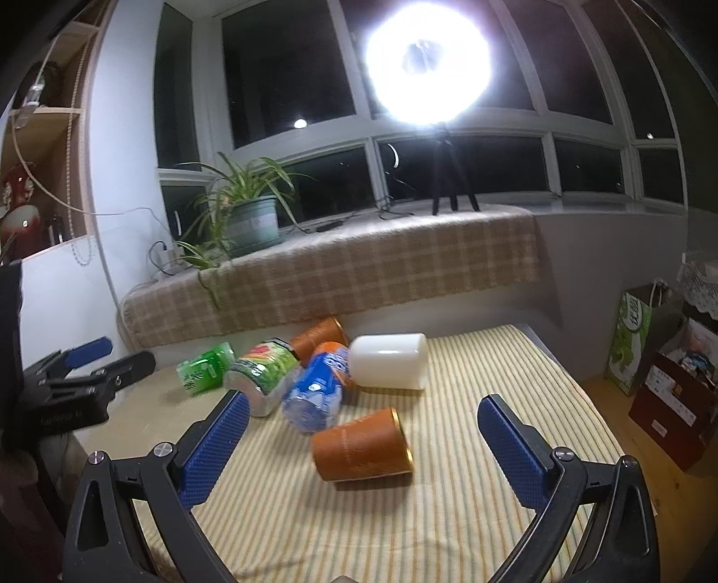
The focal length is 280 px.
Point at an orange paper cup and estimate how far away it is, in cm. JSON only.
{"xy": [363, 446], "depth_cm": 22.0}
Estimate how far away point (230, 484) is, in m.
0.250
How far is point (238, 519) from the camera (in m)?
0.205
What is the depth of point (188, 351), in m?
0.549
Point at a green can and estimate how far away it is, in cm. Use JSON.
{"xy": [206, 368], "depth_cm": 43.4}
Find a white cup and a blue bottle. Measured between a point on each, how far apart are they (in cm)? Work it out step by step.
White cup: at (389, 359), depth ≈ 34.5 cm
Blue bottle: at (316, 392), depth ≈ 30.6 cm
Offset in the image plane ≈ 9.3 cm
Depth offset = 34.5 - 30.6 = 3.9 cm
Distance = √(offset in the image plane² + depth offset²) = √(9.3² + 3.9²) = 10.1 cm
